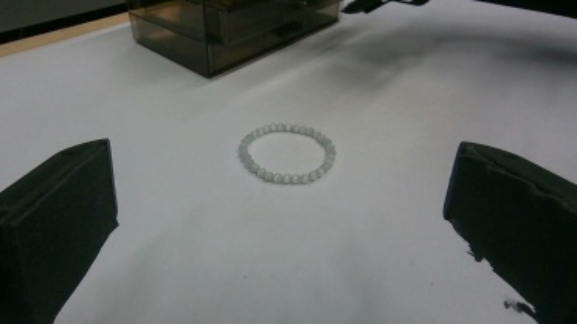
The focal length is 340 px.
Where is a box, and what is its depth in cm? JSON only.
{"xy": [230, 0], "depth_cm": 30.1}
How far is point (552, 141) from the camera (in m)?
0.251
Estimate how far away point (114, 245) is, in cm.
17.8
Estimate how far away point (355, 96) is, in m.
0.299
